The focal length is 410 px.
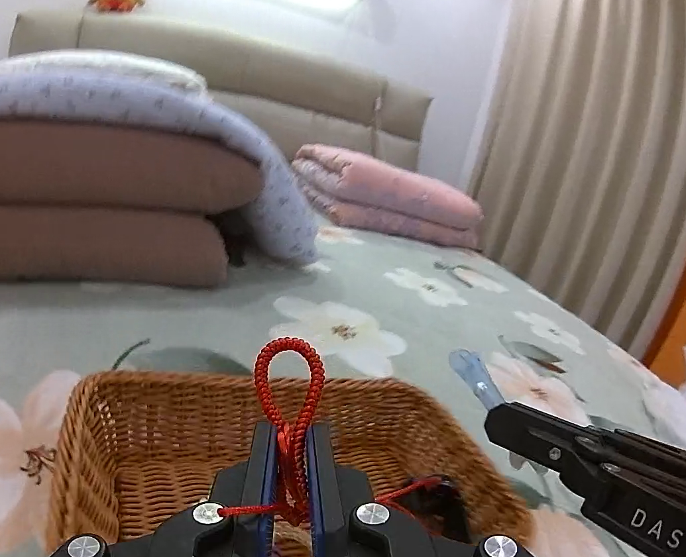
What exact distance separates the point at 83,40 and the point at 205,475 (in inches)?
63.18

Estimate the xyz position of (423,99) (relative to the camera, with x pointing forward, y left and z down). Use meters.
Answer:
(1.925, -0.427, -0.916)

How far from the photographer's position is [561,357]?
2.458 feet

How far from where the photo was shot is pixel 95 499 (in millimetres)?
173

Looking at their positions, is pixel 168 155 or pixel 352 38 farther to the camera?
pixel 352 38

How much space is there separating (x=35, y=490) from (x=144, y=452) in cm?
8.9

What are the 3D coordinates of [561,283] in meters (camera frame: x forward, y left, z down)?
(1.744, -1.035, -0.002)

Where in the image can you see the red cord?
[291,398]

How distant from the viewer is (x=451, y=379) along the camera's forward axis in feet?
1.72

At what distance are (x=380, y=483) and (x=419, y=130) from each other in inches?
77.00

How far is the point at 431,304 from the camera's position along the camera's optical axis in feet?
2.62

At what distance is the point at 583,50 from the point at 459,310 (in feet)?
5.67

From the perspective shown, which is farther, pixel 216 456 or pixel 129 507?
pixel 216 456

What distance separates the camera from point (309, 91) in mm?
1632

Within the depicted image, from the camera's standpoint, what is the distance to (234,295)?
22.86 inches

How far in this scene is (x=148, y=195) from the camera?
0.50m

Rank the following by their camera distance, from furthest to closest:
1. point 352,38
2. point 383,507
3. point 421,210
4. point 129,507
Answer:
point 352,38
point 421,210
point 129,507
point 383,507

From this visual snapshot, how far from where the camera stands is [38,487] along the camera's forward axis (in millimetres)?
192
